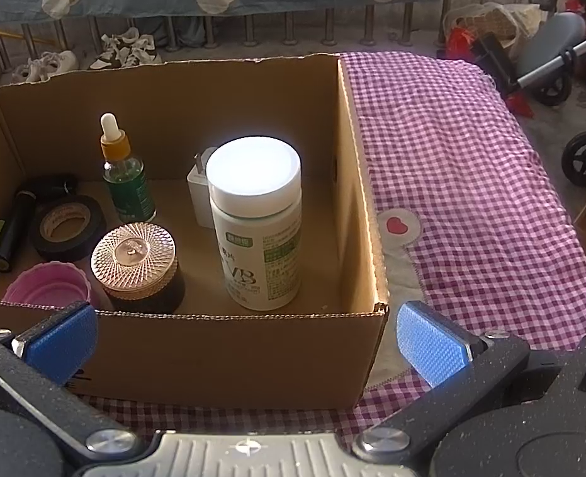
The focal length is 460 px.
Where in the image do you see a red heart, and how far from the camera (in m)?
(397, 225), 0.355 m

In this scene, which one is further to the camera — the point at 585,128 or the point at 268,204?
the point at 585,128

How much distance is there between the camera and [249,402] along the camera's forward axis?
24.4 cm

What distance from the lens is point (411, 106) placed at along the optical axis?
1.493 ft

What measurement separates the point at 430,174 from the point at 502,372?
333mm

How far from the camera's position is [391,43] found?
1553mm

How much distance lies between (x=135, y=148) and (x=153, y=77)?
68mm

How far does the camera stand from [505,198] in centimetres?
36.9

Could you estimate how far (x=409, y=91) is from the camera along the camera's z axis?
1.547 ft

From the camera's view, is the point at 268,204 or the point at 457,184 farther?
the point at 457,184

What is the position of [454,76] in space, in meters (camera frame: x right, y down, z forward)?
(0.187, -0.179, 0.491)

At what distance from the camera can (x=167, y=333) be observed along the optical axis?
0.184m

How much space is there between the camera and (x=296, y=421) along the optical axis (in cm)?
25.5

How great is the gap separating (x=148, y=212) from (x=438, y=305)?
0.218 metres

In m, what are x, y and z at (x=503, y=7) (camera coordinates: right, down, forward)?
(0.687, -0.705, 1.252)

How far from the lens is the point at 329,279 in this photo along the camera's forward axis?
0.312 metres

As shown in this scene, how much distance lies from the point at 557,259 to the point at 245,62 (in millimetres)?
277

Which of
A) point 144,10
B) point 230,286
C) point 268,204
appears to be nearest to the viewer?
point 268,204
